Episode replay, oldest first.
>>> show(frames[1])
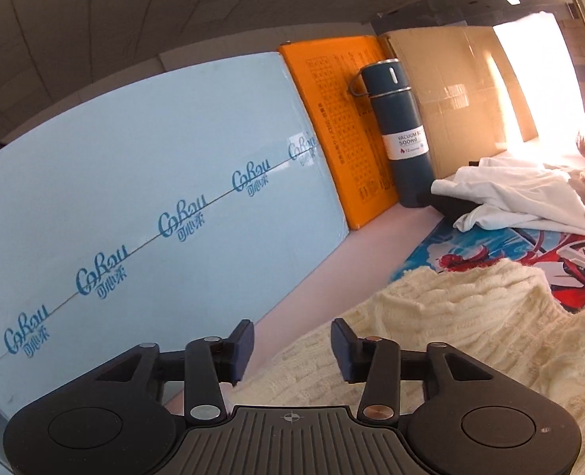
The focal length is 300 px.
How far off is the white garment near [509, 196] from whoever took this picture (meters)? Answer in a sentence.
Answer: The camera sees the white garment near [509, 196] at a depth of 0.271 m.
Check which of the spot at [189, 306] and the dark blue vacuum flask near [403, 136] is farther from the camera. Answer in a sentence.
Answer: In this photo, of the spot at [189, 306] and the dark blue vacuum flask near [403, 136], the more distant one is the dark blue vacuum flask near [403, 136].
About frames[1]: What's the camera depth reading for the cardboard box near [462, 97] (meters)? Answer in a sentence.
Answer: The camera is separated from the cardboard box near [462, 97] by 0.447 m.
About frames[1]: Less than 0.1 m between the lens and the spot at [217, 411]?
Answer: yes
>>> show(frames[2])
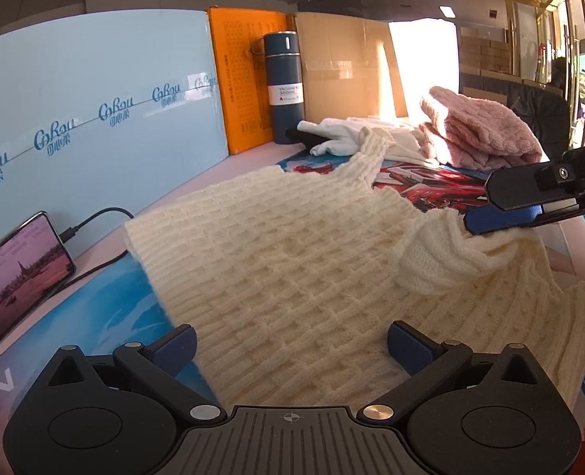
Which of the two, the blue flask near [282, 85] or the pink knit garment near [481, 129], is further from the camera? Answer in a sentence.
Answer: When the blue flask near [282, 85] and the pink knit garment near [481, 129] are compared by camera distance, the farther is the blue flask.
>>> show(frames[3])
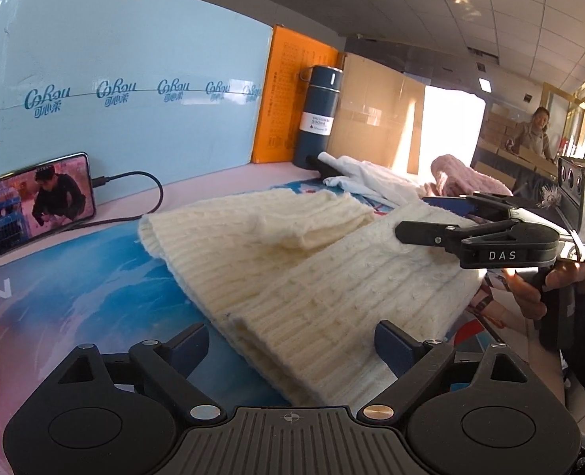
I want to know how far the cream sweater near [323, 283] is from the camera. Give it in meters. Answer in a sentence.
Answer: The distance from the camera to the cream sweater near [323, 283] comes out to 0.172 m.
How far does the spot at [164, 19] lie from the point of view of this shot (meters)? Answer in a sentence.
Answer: The distance from the camera to the spot at [164, 19] comes out to 0.269 m.
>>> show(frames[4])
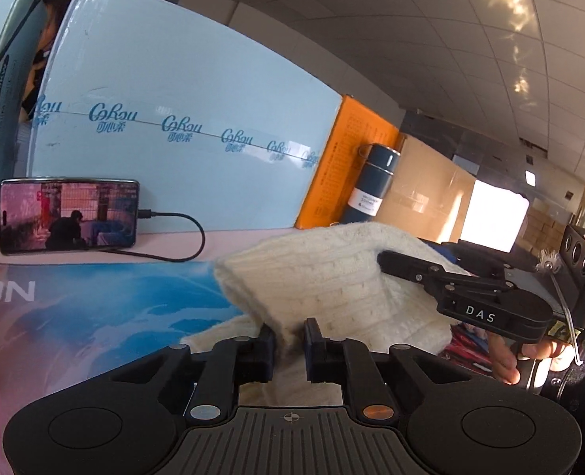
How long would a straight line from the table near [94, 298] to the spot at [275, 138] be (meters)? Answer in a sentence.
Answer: A string stretched from the table near [94, 298] to the spot at [275, 138] would measure 0.339 m.
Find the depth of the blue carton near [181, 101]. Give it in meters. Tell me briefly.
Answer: The blue carton near [181, 101] sits 0.297 m from the camera.
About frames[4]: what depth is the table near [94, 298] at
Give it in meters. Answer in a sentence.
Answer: The table near [94, 298] appears at a camera distance of 0.203 m.
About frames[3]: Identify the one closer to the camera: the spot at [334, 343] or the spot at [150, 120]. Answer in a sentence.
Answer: Of the spot at [334, 343] and the spot at [150, 120], the shallower in depth is the spot at [334, 343].
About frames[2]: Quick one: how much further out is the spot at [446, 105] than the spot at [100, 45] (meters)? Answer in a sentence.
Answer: The depth gap between the spot at [100, 45] and the farther spot at [446, 105] is 0.099 m.
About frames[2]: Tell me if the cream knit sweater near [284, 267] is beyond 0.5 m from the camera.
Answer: no
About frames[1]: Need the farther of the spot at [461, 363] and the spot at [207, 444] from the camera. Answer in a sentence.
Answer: Seen from the camera, of the spot at [461, 363] and the spot at [207, 444] the further one is the spot at [461, 363].
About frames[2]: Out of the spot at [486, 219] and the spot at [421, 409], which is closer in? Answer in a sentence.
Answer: Of the spot at [486, 219] and the spot at [421, 409], the camera is closer to the spot at [421, 409].
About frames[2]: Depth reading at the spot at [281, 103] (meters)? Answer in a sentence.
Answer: Along the camera's viewing axis, the spot at [281, 103] is 0.513 m out.
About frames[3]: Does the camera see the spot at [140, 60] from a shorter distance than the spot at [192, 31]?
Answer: yes
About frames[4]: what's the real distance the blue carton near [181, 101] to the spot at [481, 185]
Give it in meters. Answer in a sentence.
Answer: In the real scene, the blue carton near [181, 101] and the spot at [481, 185] are separated by 0.699 m, point to point.
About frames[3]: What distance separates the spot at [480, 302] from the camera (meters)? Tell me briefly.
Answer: The camera depth at the spot at [480, 302] is 0.261 m.
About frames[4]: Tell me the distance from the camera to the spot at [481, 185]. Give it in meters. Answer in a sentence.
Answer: The camera sees the spot at [481, 185] at a depth of 0.640 m.
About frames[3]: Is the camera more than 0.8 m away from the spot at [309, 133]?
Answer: no
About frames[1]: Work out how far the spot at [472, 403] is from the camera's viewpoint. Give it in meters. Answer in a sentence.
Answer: The spot at [472, 403] appears at a camera distance of 0.054 m.
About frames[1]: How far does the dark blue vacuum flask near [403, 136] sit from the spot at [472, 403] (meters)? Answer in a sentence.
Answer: distance from the spot at [472, 403] to the dark blue vacuum flask near [403, 136] is roughly 0.393 m
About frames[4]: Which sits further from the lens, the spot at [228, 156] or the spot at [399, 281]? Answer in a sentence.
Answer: Between the spot at [399, 281] and the spot at [228, 156], the one lying at greater depth is the spot at [228, 156].
